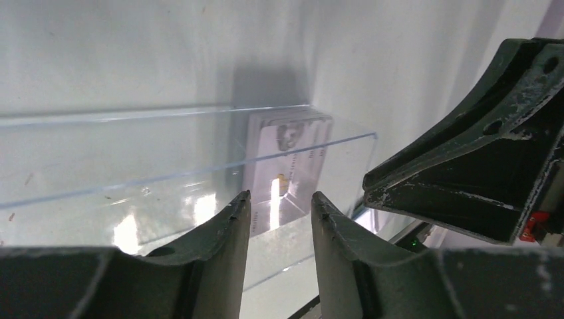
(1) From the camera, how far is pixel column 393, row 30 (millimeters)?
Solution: approximately 258 millimetres
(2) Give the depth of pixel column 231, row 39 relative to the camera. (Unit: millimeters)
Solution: approximately 165 millimetres
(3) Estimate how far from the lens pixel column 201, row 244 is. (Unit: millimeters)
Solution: approximately 79 millimetres
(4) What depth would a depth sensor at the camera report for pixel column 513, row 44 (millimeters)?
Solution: approximately 148 millimetres
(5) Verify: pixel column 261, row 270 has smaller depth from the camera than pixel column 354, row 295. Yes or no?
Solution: no
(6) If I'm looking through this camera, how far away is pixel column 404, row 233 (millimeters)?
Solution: approximately 562 millimetres
